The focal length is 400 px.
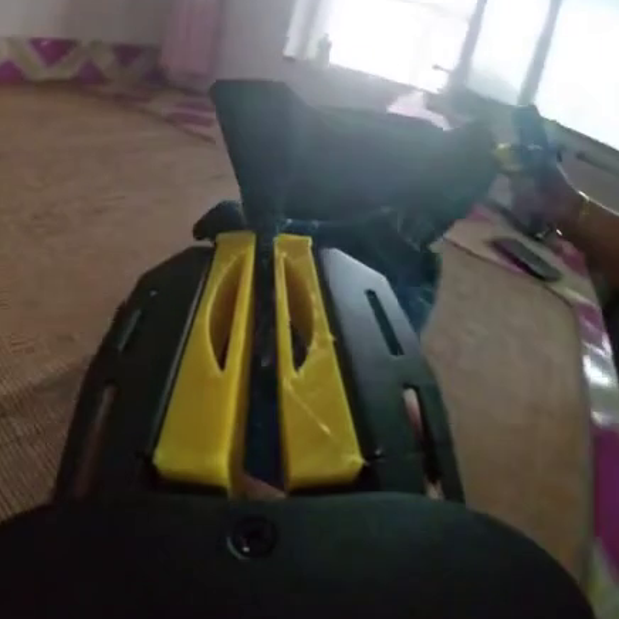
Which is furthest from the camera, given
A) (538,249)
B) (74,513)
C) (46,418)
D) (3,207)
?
(538,249)

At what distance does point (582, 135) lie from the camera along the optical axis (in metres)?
1.406

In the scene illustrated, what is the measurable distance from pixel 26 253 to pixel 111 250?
142 mm

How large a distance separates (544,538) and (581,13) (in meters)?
1.972

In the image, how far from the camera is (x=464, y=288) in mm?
830

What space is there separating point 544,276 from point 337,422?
3.739 feet

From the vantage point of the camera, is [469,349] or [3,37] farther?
[3,37]

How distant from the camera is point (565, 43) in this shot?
1311 millimetres

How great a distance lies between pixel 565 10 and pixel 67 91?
230.0 cm

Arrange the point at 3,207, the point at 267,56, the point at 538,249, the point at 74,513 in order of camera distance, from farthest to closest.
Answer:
the point at 267,56, the point at 538,249, the point at 3,207, the point at 74,513

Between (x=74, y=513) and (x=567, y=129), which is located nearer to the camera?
(x=74, y=513)

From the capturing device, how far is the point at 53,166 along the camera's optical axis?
781 millimetres

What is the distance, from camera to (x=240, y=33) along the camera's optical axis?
1.765 m

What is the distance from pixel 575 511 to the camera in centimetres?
41.7

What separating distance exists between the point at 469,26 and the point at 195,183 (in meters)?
1.503

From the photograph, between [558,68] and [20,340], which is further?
[558,68]

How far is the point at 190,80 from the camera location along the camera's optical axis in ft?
6.268

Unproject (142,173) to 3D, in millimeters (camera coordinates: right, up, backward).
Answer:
(-410, 325, -884)

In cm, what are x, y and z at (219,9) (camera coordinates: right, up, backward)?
(-46.2, 160.2, -170.8)

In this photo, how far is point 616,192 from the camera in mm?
1427

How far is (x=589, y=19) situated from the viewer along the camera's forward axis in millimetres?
1212

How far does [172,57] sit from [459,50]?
4.899 ft

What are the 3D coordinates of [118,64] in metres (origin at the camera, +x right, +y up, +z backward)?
(-1.064, 1.345, -1.779)
